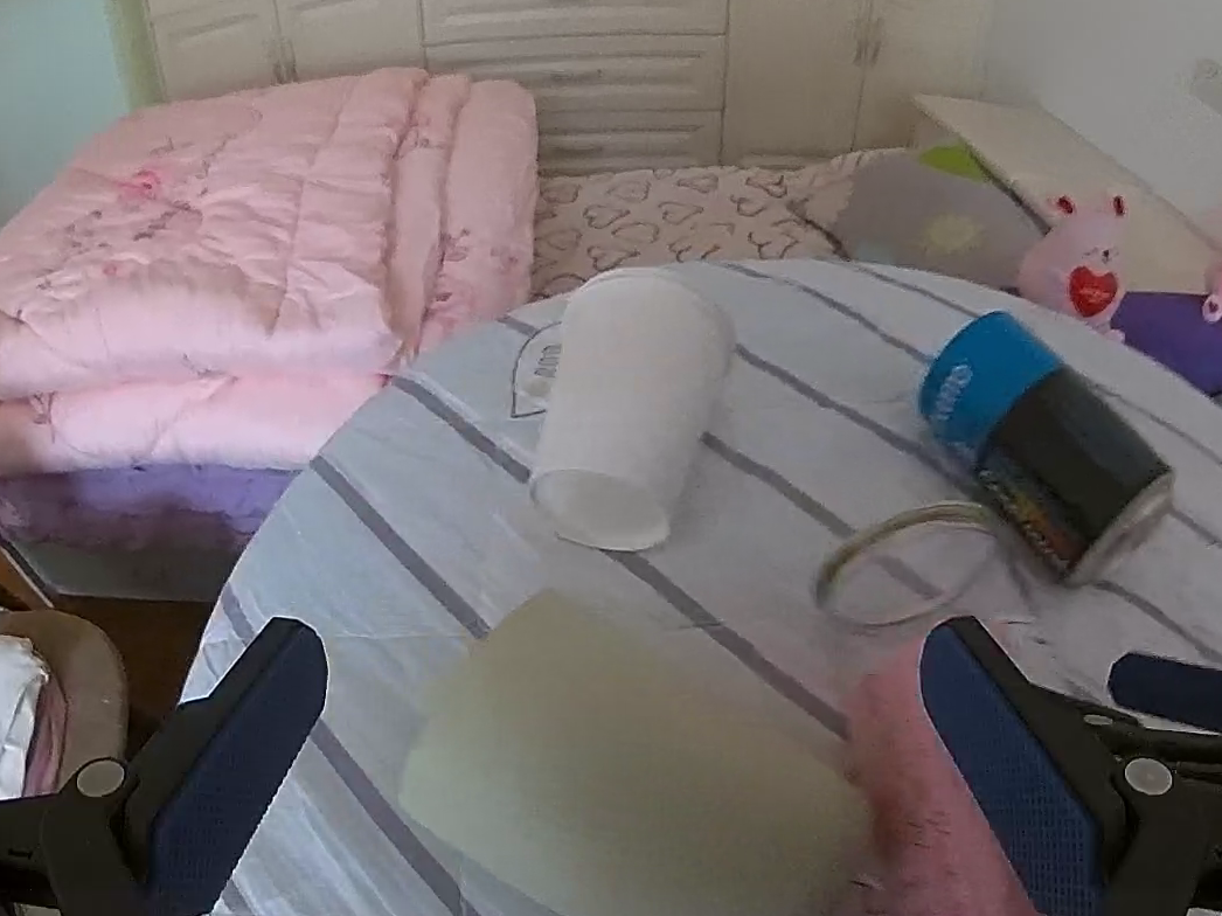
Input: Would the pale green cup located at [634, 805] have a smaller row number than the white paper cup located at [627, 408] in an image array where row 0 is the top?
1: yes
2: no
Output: 2: no
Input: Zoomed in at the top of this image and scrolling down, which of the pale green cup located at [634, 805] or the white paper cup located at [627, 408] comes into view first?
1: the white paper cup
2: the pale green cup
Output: 1: the white paper cup
